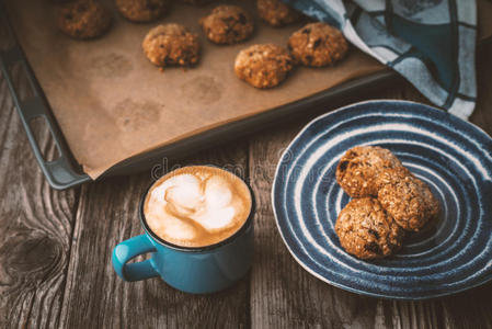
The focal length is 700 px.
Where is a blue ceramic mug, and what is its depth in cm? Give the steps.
Position in the image: (187, 259)
Edges: (113, 260), (252, 258)
Size in the image = √((252 - 113)² + (260 - 258)²) = 139 px
True size ≈ 10.5 cm
Depth = focal length · true size / size in the image = 700 · 10.5 / 139 = 52.9 cm
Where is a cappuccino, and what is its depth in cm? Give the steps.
Position in the image: (197, 206)
Edges: (144, 213), (251, 199)
Size in the image = √((251 - 144)² + (213 - 199)²) = 108 px
True size ≈ 8.1 cm
Depth = focal length · true size / size in the image = 700 · 8.1 / 108 = 52.5 cm
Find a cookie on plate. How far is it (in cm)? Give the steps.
Position in the image: (367, 229)
Edges: (340, 212), (398, 248)
Size in the image = √((398 - 340)² + (248 - 212)²) = 68 px
True size ≈ 5.3 cm
Depth = focal length · true size / size in the image = 700 · 5.3 / 68 = 54.6 cm
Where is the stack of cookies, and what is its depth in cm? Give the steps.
Position in the image: (379, 202)
Edges: (375, 146), (385, 256)
Size in the image = √((385 - 375)² + (256 - 146)²) = 110 px
True size ≈ 8.7 cm
Depth = focal length · true size / size in the image = 700 · 8.7 / 110 = 55.4 cm
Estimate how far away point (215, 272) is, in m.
0.538
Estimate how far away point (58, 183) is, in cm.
63.3
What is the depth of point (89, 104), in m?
0.727
